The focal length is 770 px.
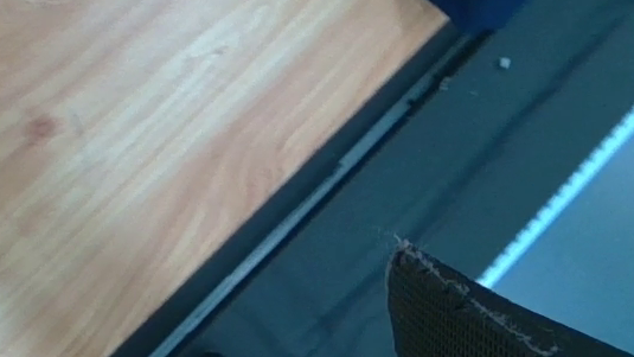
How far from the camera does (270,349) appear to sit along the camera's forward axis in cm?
44.6

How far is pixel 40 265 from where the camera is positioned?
369mm

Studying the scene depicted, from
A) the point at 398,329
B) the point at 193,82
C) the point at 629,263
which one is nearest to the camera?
the point at 398,329

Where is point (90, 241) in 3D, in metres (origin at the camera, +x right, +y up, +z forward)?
(-0.115, -0.032, 0.380)

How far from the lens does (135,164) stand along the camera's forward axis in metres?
0.385

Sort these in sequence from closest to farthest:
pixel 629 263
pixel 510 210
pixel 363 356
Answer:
pixel 363 356 → pixel 510 210 → pixel 629 263

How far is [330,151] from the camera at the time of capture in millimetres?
444

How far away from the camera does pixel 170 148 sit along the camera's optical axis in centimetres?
39.3

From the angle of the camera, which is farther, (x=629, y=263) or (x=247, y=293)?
(x=629, y=263)

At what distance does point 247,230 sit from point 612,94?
265 mm

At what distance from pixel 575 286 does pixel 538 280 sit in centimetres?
3.4

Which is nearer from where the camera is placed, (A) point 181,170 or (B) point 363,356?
(A) point 181,170

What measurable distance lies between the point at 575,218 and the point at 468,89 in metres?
0.128

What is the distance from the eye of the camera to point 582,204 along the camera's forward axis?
54.6 cm

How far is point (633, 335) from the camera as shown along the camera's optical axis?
23.58 inches

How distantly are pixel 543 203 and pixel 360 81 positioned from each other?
0.160m

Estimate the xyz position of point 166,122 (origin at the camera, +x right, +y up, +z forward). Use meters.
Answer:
(-0.078, 0.029, 0.389)

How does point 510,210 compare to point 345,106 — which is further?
point 510,210

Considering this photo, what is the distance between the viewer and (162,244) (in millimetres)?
402

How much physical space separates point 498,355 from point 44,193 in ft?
0.989

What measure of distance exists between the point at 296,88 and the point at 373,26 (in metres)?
0.058

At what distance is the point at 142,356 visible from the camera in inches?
16.14

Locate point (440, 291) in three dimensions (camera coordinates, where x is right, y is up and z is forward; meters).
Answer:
(0.019, -0.018, 0.127)
